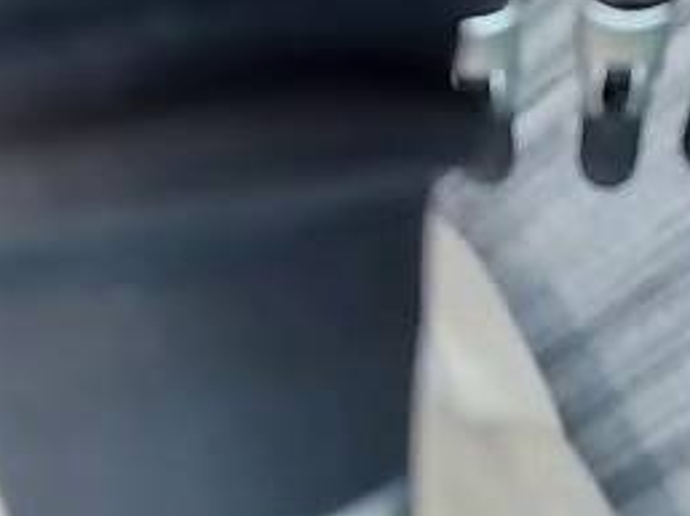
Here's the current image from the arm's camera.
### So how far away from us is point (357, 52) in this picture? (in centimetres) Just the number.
5.1

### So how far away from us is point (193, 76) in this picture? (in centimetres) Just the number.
4.7

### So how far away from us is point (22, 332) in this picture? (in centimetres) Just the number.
5.1

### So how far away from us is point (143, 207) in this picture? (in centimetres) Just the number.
4.6

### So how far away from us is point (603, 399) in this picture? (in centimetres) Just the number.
62.7

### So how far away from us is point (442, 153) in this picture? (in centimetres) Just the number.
5.3

